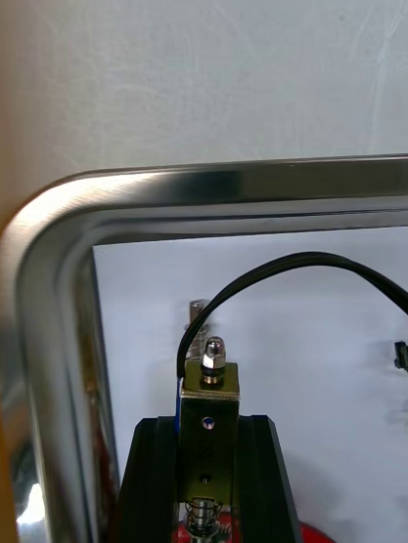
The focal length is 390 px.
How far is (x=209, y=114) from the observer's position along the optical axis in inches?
5.18

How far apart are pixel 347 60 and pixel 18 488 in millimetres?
181

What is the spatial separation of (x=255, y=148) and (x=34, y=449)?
12.3 cm

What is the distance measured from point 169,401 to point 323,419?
0.06 m

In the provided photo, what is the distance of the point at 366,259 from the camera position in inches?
5.55

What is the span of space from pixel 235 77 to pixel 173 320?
90 millimetres

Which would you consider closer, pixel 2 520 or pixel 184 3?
pixel 184 3

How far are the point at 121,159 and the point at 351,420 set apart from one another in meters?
0.13

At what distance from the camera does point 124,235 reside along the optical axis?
0.446ft

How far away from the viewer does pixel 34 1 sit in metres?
0.12

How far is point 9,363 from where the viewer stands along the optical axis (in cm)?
11.9

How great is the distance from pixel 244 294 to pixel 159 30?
9.7 cm

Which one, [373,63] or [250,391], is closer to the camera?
[373,63]

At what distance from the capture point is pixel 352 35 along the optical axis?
0.13 metres

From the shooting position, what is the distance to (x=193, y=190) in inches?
4.21

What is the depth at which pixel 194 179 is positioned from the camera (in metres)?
0.11

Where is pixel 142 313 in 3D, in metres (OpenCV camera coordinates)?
(-0.023, 0.015, 0.144)

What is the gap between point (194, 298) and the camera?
14.3cm

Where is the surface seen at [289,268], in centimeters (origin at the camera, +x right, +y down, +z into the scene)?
(3.1, -0.1, 13.9)

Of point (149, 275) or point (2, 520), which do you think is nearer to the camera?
point (149, 275)

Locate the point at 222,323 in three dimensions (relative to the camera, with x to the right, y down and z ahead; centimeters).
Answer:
(0.7, 1.9, 14.5)
